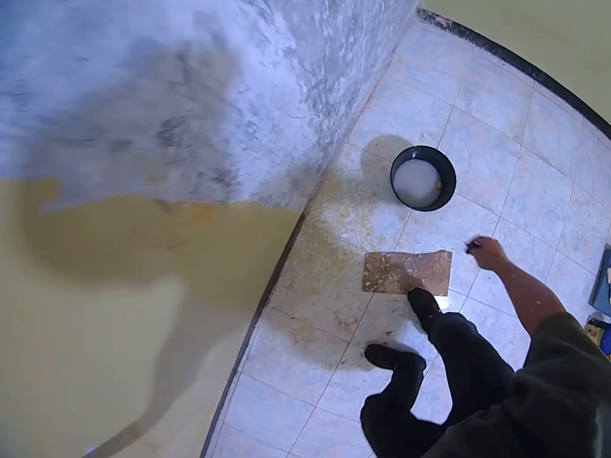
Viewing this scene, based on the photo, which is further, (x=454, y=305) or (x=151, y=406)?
(x=454, y=305)

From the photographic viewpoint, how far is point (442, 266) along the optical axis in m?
1.08

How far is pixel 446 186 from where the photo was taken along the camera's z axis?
0.92 metres

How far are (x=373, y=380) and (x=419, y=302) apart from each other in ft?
1.38

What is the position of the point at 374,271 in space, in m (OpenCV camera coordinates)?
(0.279, 0.175, 1.133)

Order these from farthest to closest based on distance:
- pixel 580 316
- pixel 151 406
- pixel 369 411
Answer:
pixel 580 316 > pixel 369 411 > pixel 151 406

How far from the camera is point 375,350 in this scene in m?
1.09

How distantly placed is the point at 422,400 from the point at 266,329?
79.8 cm

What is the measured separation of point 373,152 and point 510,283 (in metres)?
0.84

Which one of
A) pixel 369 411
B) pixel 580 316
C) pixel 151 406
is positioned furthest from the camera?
pixel 580 316

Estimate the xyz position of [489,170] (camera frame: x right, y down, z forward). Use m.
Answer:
(0.802, -0.263, 1.050)

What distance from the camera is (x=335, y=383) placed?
1.16 m

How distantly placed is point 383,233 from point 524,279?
0.73 meters

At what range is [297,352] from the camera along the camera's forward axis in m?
1.18

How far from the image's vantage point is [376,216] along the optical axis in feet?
3.74

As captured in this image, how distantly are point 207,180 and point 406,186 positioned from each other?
801 millimetres

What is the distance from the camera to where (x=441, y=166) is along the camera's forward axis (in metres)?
0.91

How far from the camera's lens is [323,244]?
1.18 metres

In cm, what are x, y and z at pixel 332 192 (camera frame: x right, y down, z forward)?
(11.1, -15.3, 117.9)

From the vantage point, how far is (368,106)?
45.38 inches

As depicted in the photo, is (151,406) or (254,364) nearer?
(151,406)

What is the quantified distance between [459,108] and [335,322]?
43.57 inches

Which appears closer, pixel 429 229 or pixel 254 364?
pixel 429 229
